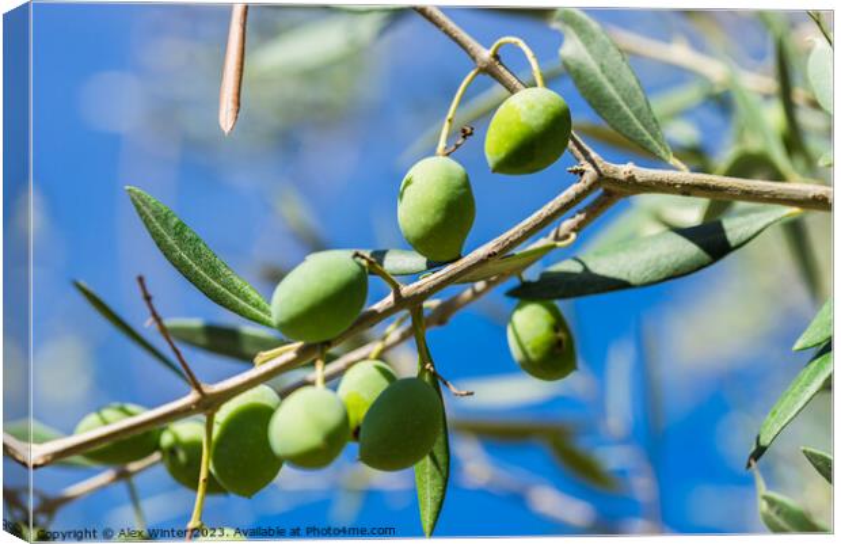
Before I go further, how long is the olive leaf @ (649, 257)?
0.07 m
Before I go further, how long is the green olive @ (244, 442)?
0.02 m
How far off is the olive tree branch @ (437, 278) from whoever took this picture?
0.31 m
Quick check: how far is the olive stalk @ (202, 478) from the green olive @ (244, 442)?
0.01 m
